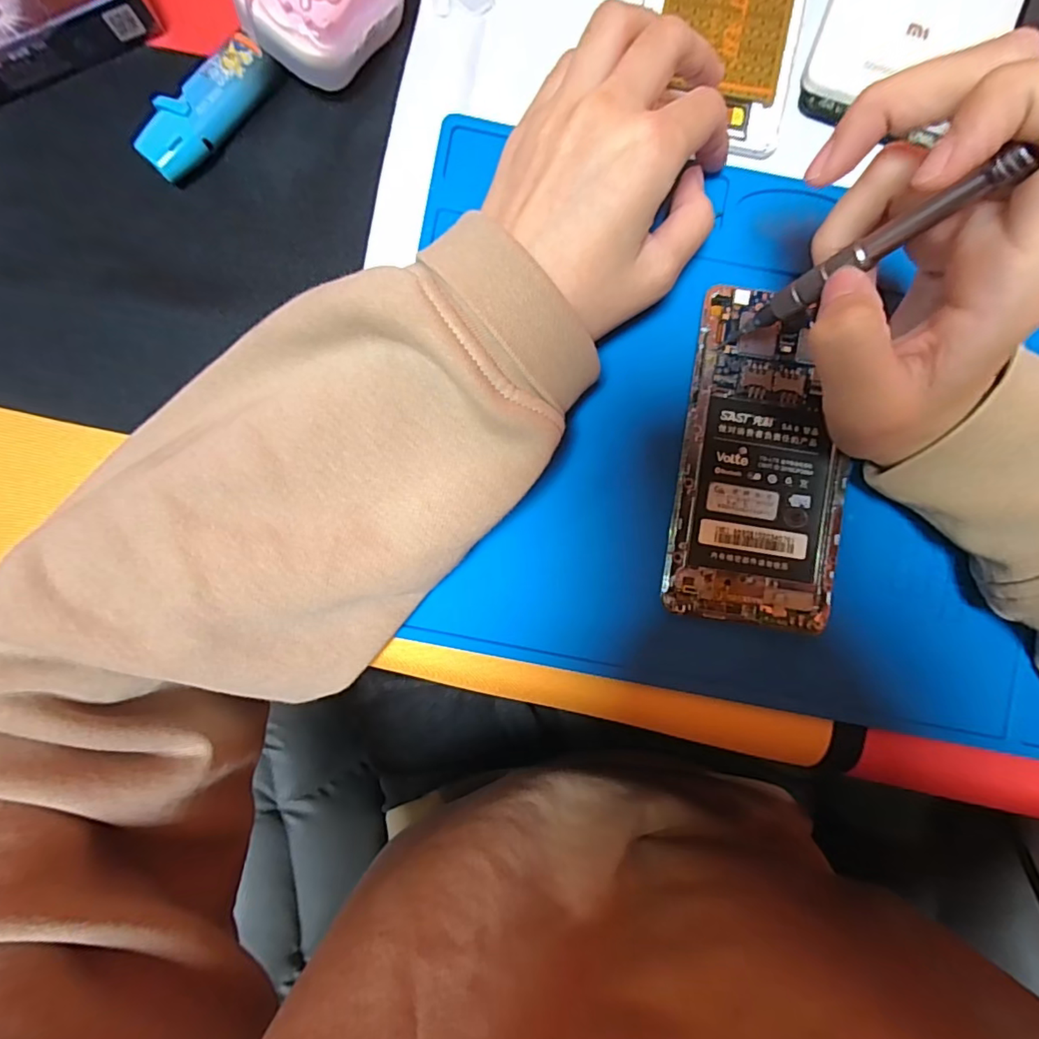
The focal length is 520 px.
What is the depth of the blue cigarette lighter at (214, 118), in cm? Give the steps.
Opposite edges: (259, 50), (147, 162)
Physical size across the view ≈ 6.8 cm
Apparent size = sqrt((259 - 147)^2 + (162 - 50)^2) = 158 px
Depth = focal length * physical size / apparent size = 520 * 6.8 / 158 = 22.4 cm
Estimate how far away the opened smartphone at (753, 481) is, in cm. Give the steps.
Opposite edges: (764, 292), (718, 621)
Physical size across the view ≈ 14.2 cm
Apparent size = sqrt((764 - 718)^2 + (621 - 292)^2) = 332 px
Depth = focal length * physical size / apparent size = 520 * 14.2 / 332 = 22.2 cm
